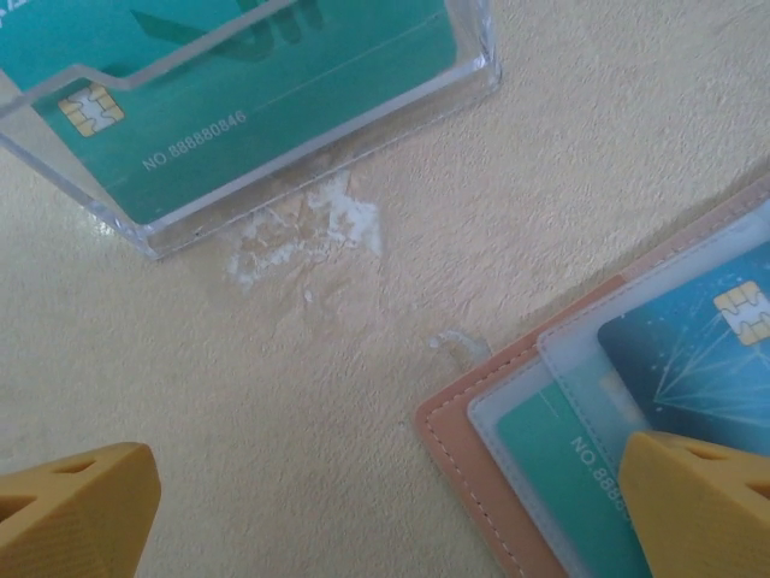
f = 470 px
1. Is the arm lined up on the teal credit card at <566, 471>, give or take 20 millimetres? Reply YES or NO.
NO
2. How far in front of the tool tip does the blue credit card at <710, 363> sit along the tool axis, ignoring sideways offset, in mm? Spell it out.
eight millimetres
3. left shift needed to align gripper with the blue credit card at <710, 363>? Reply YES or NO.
NO
